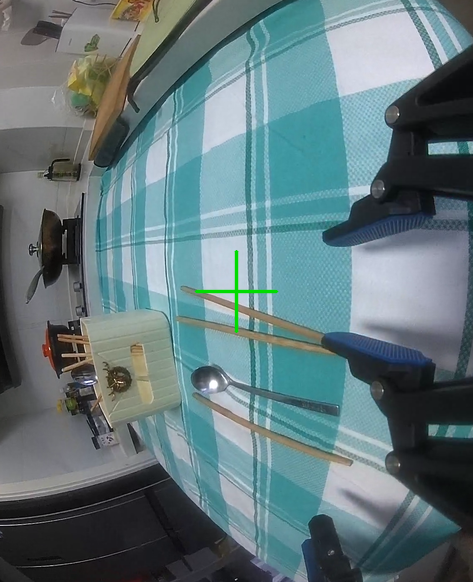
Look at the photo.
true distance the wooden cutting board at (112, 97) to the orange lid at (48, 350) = 94.2 cm
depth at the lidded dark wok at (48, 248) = 74.8 cm
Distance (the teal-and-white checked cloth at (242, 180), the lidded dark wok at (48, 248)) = 87.8 cm
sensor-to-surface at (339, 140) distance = 14.2 cm
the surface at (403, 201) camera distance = 6.5 cm
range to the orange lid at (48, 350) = 83.5 cm
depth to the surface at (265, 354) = 22.2 cm
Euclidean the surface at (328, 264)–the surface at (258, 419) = 16.9 cm
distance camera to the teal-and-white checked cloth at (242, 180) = 21.9 cm
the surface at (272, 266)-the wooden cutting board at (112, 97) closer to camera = The surface at (272, 266)
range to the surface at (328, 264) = 16.4 cm
